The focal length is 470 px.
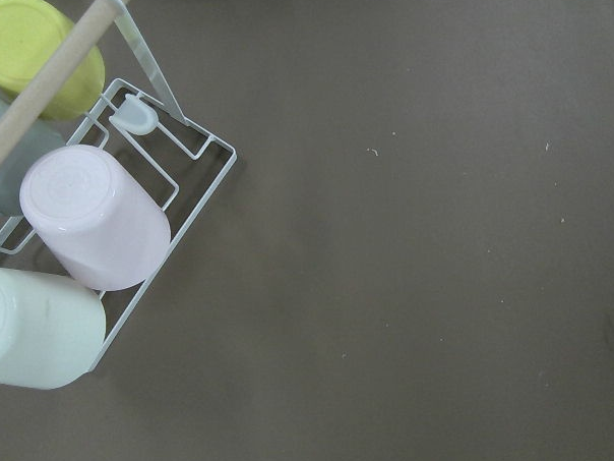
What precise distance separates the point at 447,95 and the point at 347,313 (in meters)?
0.230

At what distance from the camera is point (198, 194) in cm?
42.8

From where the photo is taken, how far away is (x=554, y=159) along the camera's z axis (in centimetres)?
45.0

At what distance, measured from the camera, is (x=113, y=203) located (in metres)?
0.265

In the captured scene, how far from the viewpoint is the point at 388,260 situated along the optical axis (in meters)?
0.425

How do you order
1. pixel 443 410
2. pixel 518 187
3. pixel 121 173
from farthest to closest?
pixel 518 187 → pixel 443 410 → pixel 121 173

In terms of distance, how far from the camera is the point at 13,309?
0.247 metres

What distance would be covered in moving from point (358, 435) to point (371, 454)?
0.062ft

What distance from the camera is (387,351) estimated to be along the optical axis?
0.410 m

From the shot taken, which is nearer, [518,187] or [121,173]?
[121,173]

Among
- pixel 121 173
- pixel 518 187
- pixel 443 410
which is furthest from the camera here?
pixel 518 187

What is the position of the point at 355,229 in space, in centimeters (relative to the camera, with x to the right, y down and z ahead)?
(4.4, -0.1, 42.9)

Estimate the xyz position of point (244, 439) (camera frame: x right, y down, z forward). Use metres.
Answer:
(-0.052, 0.173, 0.392)

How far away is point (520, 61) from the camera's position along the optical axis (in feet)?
1.532

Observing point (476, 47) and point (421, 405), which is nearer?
point (421, 405)

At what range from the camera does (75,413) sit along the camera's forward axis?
1.280ft

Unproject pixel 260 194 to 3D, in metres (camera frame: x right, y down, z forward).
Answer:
(-0.042, -0.032, 0.431)

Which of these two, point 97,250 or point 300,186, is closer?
point 97,250

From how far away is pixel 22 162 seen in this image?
0.299m

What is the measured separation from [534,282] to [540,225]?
0.053 m

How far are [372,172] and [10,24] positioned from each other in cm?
29.5

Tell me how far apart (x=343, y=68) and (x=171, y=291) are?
0.263 meters

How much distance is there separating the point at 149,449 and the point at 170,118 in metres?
0.289
